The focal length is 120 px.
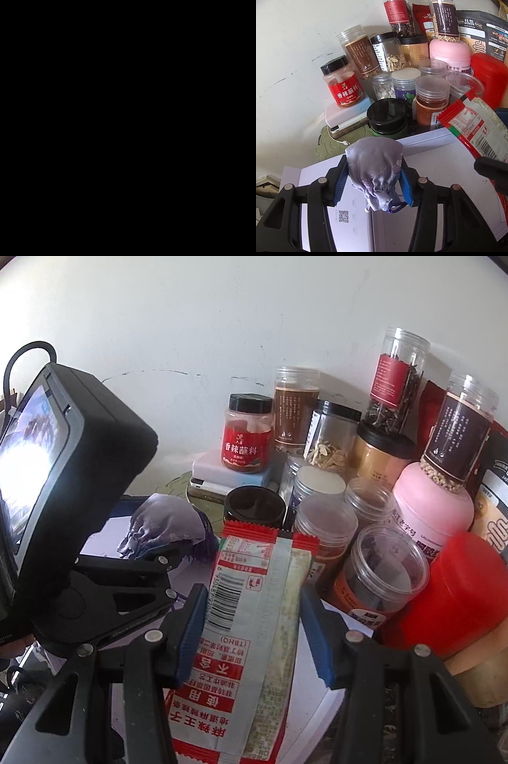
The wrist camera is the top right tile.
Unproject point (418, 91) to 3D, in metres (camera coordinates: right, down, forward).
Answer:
(0.057, -0.052, 0.173)

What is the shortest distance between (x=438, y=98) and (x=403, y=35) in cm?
17.3

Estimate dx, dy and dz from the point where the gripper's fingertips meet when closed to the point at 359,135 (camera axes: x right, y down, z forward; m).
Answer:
(-0.043, -0.010, 0.153)

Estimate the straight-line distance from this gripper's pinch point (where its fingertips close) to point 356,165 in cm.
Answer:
3.4

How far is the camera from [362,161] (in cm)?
9.9

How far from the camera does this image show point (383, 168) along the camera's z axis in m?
0.095

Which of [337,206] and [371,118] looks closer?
[337,206]

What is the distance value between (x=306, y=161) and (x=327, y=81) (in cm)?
34.8

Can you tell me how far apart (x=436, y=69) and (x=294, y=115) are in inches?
14.40

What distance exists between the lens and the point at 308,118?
295 mm

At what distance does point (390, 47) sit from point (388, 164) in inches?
8.35

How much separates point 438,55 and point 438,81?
8.8cm

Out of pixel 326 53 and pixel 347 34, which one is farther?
pixel 326 53

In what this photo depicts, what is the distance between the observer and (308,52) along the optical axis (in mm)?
194

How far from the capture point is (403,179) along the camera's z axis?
0.295 ft

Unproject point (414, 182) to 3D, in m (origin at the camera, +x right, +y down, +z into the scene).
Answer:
(0.025, 0.042, 0.079)

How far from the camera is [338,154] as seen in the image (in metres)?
0.260

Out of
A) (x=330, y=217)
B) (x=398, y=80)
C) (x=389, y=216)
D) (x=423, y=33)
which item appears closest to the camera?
(x=330, y=217)

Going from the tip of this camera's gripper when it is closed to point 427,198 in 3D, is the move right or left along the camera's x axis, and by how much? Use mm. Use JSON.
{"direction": "right", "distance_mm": 40}

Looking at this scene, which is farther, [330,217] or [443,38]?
[443,38]

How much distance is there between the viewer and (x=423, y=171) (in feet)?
0.643

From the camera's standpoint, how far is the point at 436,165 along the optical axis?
19.5 centimetres

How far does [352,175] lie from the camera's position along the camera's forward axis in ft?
0.311

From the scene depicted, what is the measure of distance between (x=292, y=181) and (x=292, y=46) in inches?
13.17

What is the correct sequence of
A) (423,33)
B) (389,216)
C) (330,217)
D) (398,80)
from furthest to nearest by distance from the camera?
(423,33)
(398,80)
(389,216)
(330,217)

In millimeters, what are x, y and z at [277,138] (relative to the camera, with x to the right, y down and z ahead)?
(-341, 41, 282)

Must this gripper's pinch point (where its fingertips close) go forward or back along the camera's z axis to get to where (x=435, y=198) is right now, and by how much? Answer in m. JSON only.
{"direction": "back", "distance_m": 0.071}
